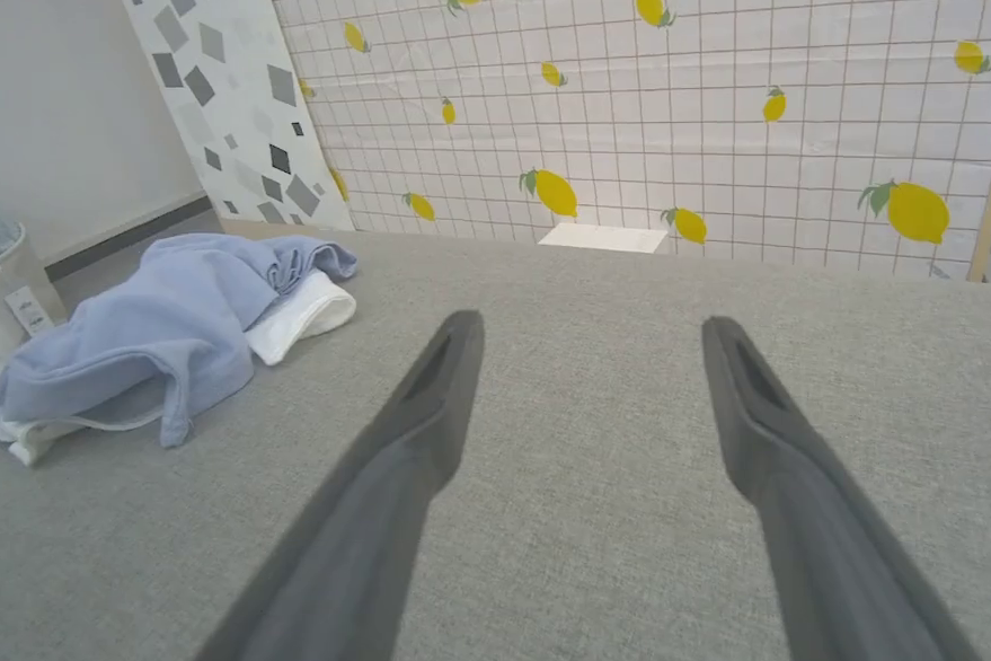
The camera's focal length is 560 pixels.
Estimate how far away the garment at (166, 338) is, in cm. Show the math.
Real size: about 9.2 cm
Opposite edges: (122, 282), (217, 404)
Size in pixels = sqrt((217 - 122)^2 + (404 - 282)^2) = 155 px
Distance from the camera = focal length * real size / size in pixels = 560 * 9.2 / 155 = 33.2 cm
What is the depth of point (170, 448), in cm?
28.6
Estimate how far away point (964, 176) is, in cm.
67.9
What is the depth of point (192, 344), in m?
0.31
